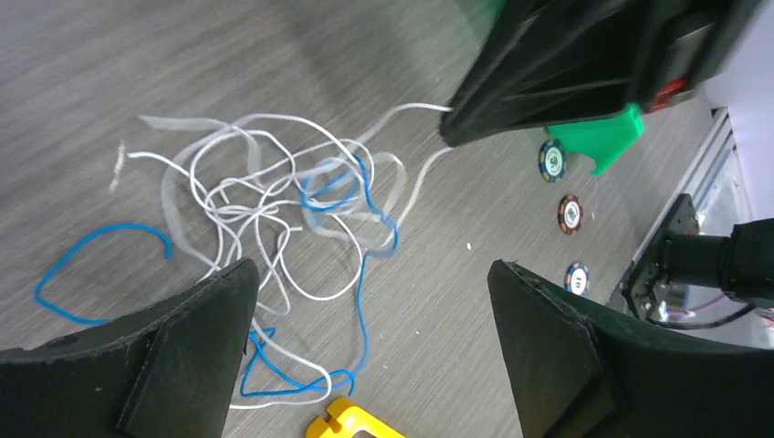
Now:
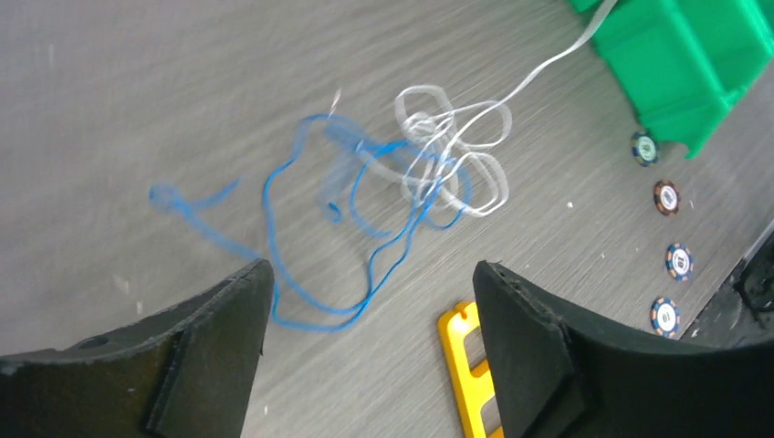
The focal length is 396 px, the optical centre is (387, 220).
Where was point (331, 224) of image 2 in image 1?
hidden
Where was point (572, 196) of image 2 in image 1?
[472, 235]
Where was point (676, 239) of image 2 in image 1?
[576, 257]
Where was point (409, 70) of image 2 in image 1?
[247, 95]
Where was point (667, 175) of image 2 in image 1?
[572, 188]
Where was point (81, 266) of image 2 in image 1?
out of view
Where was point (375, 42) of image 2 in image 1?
[186, 53]
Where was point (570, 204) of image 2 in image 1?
[468, 245]
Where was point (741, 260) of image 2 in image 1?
[630, 264]
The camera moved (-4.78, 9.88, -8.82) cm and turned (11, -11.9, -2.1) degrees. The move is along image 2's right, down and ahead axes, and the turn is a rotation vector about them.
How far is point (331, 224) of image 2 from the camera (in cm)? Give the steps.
Match in image 1: hidden, so can't triangulate
Depth: about 29.1 cm
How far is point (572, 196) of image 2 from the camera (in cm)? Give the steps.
Match in image 1: (472, 235)
Lens distortion: small
With the camera's turn undone = (472, 235) rotated by (-11, 11.9, 2.1) degrees = (565, 322)
Disparity in y = 322 - 196 = 126 px
Pixels from centre = 322 - 220 = 102 px
Depth = (focal length * move down - pixels from centre * move ahead) / disparity = (396 * 9.88 - 102 * (-8.82)) / 126 = (3912.48 - (-899.64)) / 126 = 4812.12 / 126 = 38.2 cm
